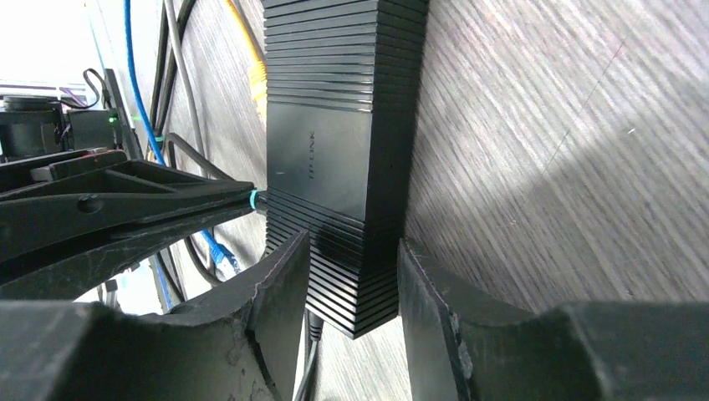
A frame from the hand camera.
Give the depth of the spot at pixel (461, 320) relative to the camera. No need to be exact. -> Around 0.06 m
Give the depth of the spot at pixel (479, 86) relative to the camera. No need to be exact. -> Around 0.12 m
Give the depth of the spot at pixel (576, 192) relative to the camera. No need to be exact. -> Around 0.10 m
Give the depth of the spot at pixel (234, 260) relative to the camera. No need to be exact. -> Around 0.28 m
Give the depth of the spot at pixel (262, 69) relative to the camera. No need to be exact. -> Around 0.21 m
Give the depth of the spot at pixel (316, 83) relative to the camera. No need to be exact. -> Around 0.14 m
